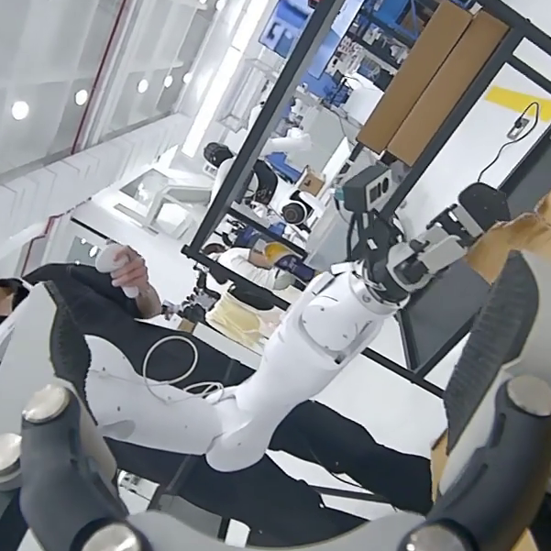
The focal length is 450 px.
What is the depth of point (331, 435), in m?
1.027
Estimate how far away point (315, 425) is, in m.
1.020
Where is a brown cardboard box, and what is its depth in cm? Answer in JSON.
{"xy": [448, 24], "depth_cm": 79.2}
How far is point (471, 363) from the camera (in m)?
0.093
